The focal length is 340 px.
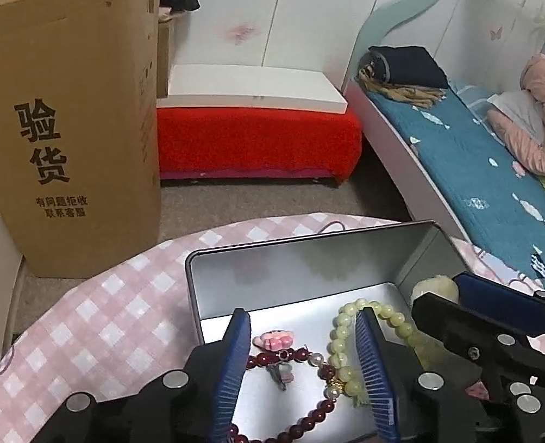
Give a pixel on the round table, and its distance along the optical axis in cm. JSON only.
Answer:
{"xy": [87, 359], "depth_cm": 16.1}

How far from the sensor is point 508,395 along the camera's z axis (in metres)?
0.064

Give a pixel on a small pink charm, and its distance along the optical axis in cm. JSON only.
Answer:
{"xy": [275, 341], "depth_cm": 17.9}

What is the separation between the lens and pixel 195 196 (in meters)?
1.267

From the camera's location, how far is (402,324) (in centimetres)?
19.8

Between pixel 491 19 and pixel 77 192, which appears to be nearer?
pixel 77 192

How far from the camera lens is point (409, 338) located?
0.191 metres

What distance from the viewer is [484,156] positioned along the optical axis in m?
1.042

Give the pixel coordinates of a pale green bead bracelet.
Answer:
[343,342]

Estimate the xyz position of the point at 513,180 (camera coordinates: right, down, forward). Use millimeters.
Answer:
(859, -157, 980)

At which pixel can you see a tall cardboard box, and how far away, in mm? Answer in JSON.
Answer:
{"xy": [60, 130], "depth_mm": 600}

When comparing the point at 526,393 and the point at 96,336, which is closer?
the point at 526,393

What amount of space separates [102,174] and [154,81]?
0.301m

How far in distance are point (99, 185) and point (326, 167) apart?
874 mm

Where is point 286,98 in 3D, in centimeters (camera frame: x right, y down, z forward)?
(4.3, -42.9, 112.1)

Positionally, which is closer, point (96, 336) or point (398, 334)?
point (96, 336)

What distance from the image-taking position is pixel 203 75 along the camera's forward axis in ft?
3.847

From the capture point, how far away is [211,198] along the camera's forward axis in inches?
50.27

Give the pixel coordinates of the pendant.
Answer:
[435, 291]

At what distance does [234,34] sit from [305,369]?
1.326m

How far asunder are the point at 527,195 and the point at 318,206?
32.09 inches

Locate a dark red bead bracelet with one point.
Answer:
[299, 426]

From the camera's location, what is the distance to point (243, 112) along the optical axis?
1082mm
